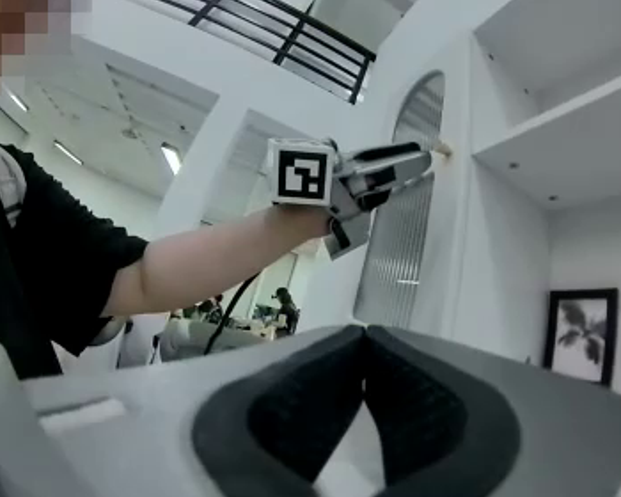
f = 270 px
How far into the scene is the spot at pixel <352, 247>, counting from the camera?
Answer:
348 mm.
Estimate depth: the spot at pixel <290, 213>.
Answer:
333 mm.
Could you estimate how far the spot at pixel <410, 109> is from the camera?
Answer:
523 mm.
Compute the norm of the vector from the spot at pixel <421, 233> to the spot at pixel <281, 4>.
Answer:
2909 mm.
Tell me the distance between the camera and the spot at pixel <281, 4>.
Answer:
2006 mm.
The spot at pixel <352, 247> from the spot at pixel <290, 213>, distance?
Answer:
91 mm.
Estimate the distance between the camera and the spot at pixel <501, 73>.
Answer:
374 mm.
